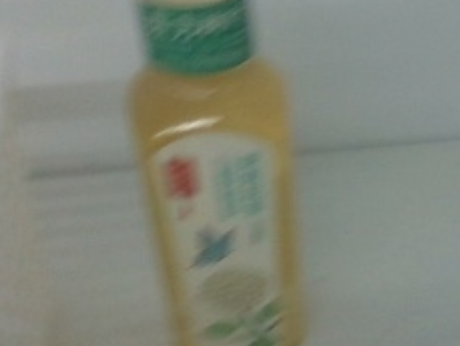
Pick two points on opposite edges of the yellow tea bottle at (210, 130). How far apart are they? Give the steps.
Physical size ~ 5.6 cm
Endpoints: (136, 143), (291, 117)
Apparent size = sqrt((291 - 136)**2 + (143 - 117)**2) = 157 px
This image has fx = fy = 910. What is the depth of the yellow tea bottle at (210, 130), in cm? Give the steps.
Distance = focal length * physical size / apparent size = 910 * 5.6 / 157 = 32.5 cm
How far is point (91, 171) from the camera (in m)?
0.53
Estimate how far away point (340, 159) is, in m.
0.53
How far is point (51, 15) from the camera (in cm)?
47.8
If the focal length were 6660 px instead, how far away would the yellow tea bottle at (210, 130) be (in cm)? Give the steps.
Distance = focal length * physical size / apparent size = 6660 * 5.6 / 157 = 237.6 cm
